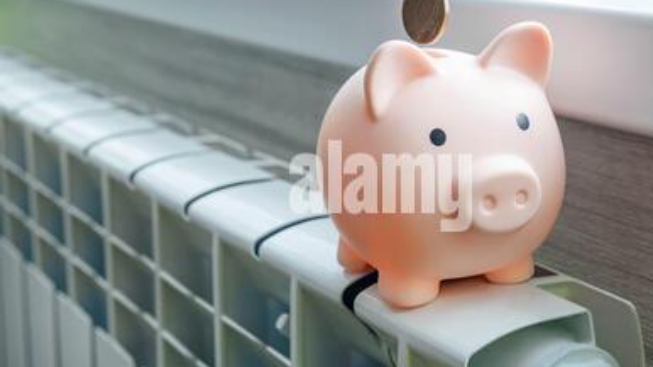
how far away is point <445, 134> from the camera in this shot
50 cm
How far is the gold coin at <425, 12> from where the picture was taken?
54 cm
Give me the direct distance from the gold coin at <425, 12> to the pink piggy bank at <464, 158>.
7 cm
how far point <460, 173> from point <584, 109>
8 cm
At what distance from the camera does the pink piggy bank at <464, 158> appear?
50 cm
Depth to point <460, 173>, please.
50 cm
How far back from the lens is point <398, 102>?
51 cm
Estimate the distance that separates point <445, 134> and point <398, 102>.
2 cm
